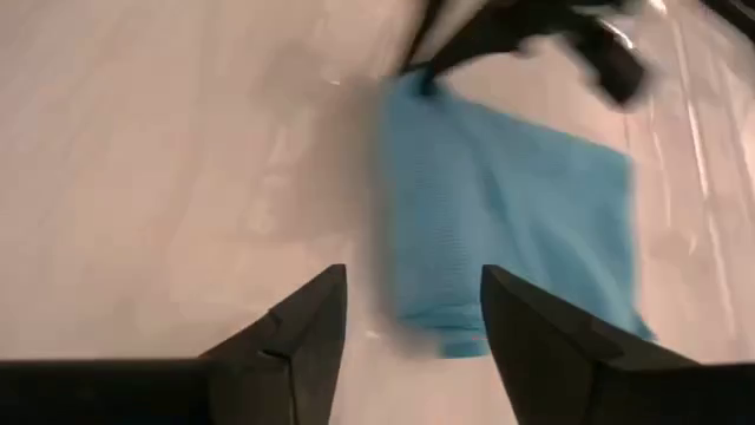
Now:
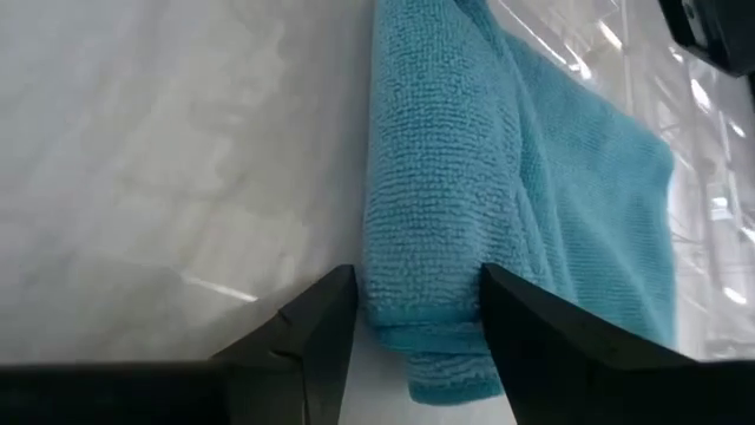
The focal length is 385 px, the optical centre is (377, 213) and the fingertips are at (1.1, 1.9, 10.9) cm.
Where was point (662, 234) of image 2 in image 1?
[622, 227]
